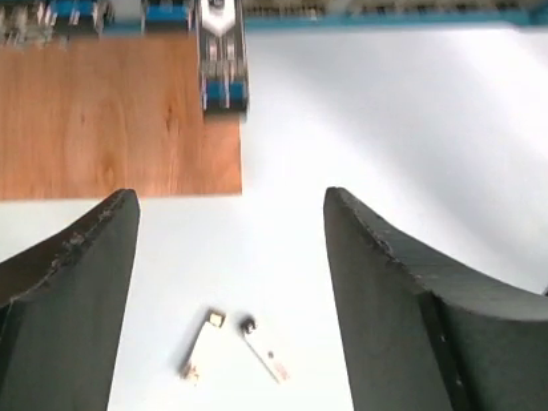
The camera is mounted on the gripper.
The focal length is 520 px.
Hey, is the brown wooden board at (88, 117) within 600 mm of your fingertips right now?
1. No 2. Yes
2.
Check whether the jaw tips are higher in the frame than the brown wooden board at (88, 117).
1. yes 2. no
2.
